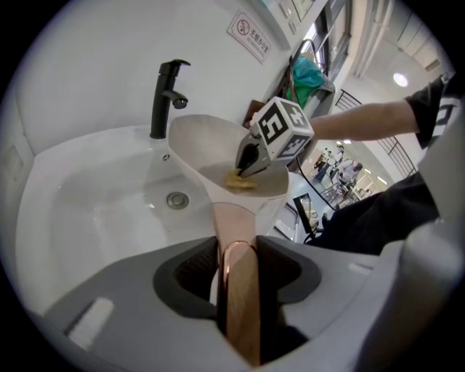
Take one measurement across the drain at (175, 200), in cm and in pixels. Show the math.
Physical size ≈ 6.0 cm
Edges: (166, 200), (188, 200)
Apparent size = 188 − 166 = 22 px
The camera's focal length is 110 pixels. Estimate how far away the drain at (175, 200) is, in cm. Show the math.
Distance = focal length × physical size ÷ apparent size = 110 × 6.0 ÷ 22 = 30.0 cm
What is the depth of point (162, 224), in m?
0.225
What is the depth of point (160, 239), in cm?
20.4
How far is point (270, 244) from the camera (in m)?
0.073
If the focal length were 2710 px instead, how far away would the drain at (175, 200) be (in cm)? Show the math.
Distance = focal length × physical size ÷ apparent size = 2710 × 6.0 ÷ 22 = 739.1 cm
